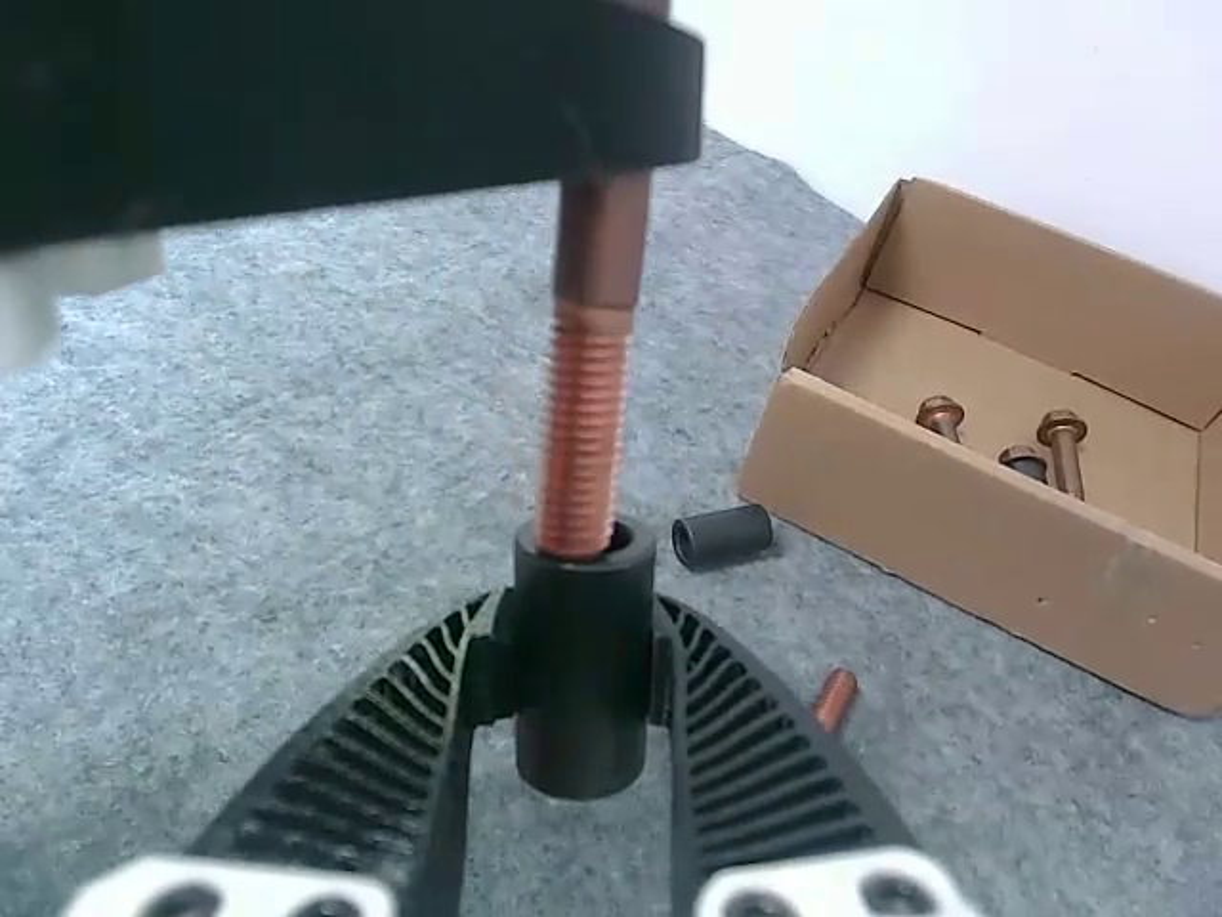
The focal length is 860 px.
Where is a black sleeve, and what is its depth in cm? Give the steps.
Location: (583, 671)
Edge pixels: (491, 654), (651, 664)
Span in pixels = sqrt((651 - 491)^2 + (664 - 654)^2) = 160 px
Real span: about 2.2 cm
Distance = focal length * real span / span in pixels = 860 * 2.2 / 160 = 11.8 cm
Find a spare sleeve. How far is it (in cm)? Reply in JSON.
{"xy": [722, 535], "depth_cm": 31.9}
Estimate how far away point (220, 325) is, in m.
0.366
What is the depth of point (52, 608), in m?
0.270
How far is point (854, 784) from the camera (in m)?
0.088
